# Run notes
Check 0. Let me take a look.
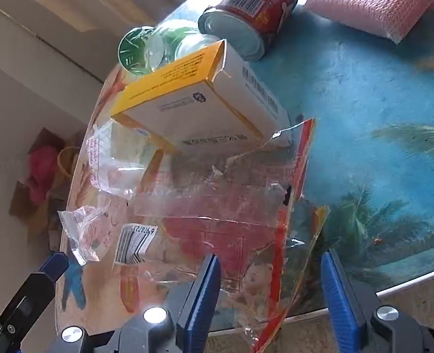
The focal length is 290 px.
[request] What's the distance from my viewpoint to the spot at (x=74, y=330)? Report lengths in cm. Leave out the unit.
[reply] 7.2
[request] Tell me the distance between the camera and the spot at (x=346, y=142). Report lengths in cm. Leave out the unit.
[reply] 15.5
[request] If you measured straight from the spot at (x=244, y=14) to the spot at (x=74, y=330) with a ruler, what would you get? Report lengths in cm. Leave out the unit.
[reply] 22.1
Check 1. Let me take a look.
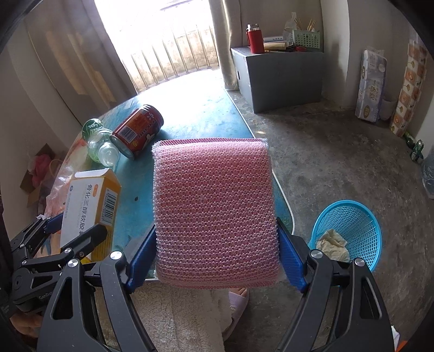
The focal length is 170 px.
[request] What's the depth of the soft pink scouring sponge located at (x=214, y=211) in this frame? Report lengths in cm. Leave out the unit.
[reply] 10.2
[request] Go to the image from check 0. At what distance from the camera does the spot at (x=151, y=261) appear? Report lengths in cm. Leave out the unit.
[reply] 17.9
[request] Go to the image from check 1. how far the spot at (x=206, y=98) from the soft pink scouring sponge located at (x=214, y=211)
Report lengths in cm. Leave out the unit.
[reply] 32.5
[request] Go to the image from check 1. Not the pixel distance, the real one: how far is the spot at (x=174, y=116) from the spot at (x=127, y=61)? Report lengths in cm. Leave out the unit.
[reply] 216.9
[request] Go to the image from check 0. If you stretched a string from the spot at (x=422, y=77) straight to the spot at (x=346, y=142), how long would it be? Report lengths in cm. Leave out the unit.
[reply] 6.6
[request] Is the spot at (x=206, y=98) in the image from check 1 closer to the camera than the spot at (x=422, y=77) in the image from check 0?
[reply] No
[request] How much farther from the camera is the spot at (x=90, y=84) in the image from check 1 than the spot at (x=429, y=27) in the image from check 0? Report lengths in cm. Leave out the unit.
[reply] 68.9
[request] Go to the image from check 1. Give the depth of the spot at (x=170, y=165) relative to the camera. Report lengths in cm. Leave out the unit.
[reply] 11.1
